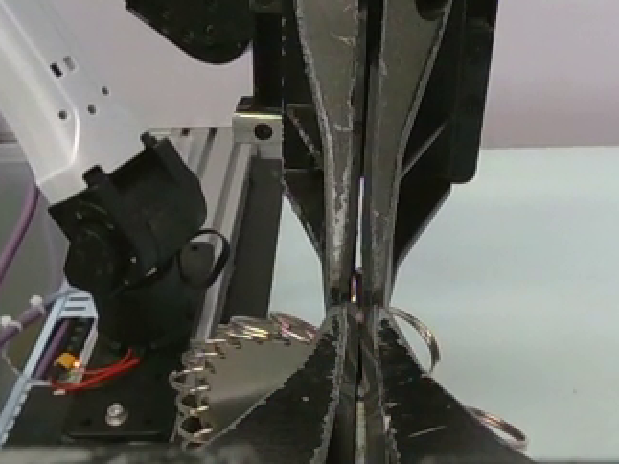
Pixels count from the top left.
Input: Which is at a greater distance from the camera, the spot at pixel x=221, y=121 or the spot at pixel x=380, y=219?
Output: spot at pixel x=221, y=121
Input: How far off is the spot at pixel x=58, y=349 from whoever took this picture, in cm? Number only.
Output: 56.0
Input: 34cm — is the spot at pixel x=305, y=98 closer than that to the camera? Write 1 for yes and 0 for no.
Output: 1
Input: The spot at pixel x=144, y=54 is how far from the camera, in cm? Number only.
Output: 76.5
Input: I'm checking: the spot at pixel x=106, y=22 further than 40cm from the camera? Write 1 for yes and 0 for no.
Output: 1
